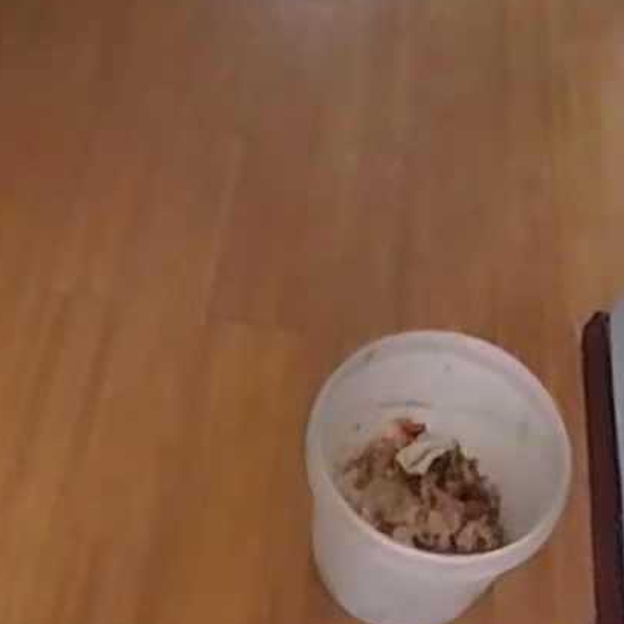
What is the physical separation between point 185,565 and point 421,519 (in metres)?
0.34

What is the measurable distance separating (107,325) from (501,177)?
2.487 ft

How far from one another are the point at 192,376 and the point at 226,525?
0.847ft

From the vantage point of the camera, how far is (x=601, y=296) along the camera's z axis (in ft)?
5.60

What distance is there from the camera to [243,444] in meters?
1.50

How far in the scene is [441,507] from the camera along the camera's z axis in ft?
4.52

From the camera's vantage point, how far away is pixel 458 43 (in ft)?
6.90

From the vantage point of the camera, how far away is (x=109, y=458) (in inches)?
59.78

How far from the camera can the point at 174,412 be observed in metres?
1.55

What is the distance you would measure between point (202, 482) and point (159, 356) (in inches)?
9.16

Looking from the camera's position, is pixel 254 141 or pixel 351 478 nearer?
pixel 351 478

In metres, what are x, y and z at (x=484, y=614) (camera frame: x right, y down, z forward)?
(0.229, 0.402, 1.357)

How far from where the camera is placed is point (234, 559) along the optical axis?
1406mm

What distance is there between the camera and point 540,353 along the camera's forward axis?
169.9 cm

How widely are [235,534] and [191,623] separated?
0.13 m

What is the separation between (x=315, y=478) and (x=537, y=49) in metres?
1.28

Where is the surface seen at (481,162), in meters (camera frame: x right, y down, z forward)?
(0.310, -0.275, 1.864)

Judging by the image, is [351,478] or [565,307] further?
[565,307]

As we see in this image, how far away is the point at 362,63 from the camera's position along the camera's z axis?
2.00m

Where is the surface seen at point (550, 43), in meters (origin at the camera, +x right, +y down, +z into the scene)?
(0.505, -0.571, 2.162)

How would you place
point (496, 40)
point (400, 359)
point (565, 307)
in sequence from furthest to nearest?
point (496, 40) → point (565, 307) → point (400, 359)

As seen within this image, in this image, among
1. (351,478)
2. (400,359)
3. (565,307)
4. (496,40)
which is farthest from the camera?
(496,40)

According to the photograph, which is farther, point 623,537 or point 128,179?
point 128,179
